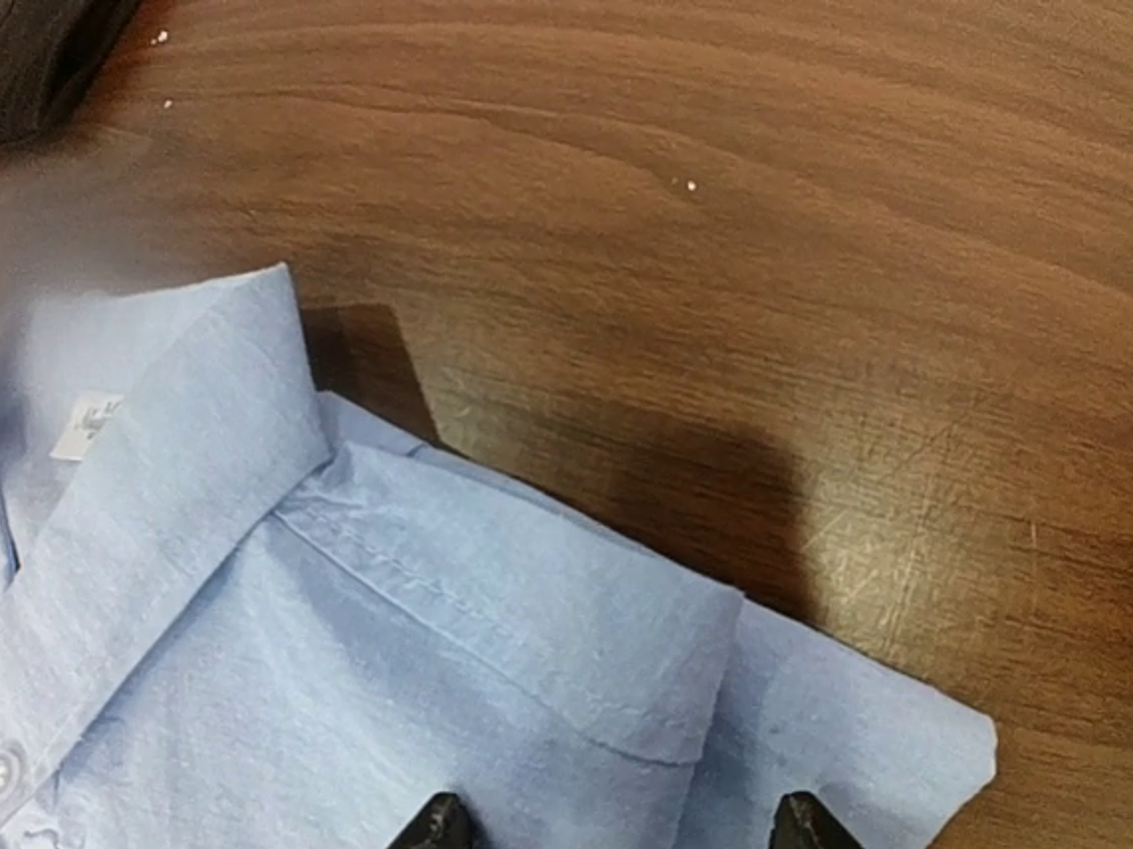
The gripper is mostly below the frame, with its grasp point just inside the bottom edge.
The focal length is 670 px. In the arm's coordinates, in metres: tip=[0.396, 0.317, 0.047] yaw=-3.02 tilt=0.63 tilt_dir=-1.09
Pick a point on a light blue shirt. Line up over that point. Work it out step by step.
Light blue shirt: pixel (268, 623)
Where the gripper would land: (622, 832)
Gap right in the image ≈ -0.064 m
Gap up in the image ≈ 0.031 m
Image right, in the arm's axes = (cos(yaw), sin(yaw)) = (cos(-3.02), sin(-3.02)) = (-0.993, -0.121)
Image up, in the arm's axes = (-sin(yaw), cos(yaw)) = (0.121, -0.993)
Move = gap right · image right + gap up · image up = -0.064 · (-0.993, -0.121) + 0.031 · (0.121, -0.993) = (0.067, -0.023) m
Target = tip + move = (0.396, 0.317) + (0.067, -0.023) = (0.463, 0.294) m
Length of the move = √(0.067² + (-0.023)²) = 0.071 m
Already lined up (within 0.02 m)? 0.071 ≥ 0.02, so no
